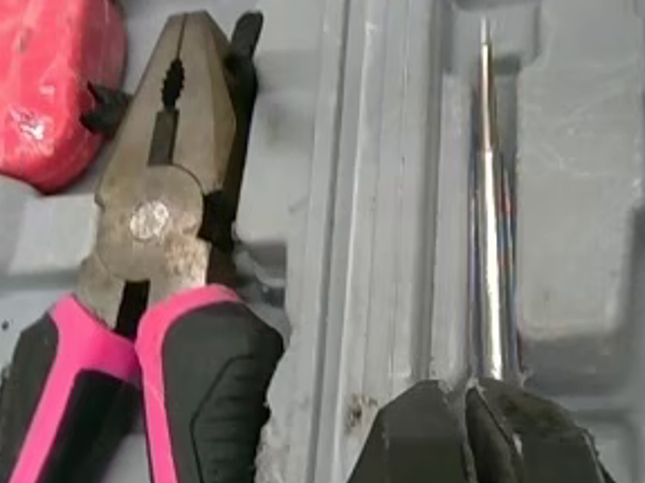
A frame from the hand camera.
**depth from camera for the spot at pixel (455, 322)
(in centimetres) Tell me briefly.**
Maybe 12.7 centimetres.

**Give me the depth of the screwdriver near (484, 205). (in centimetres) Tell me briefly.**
I'd say 13.6 centimetres.

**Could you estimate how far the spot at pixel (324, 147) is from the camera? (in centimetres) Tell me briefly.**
14.5 centimetres from the camera.

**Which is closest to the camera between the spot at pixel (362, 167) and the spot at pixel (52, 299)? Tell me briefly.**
The nearer one is the spot at pixel (362, 167).

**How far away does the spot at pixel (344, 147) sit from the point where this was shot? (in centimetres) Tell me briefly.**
About 14.5 centimetres from the camera.

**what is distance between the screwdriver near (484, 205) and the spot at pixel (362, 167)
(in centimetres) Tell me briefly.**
They're about 2.0 centimetres apart.

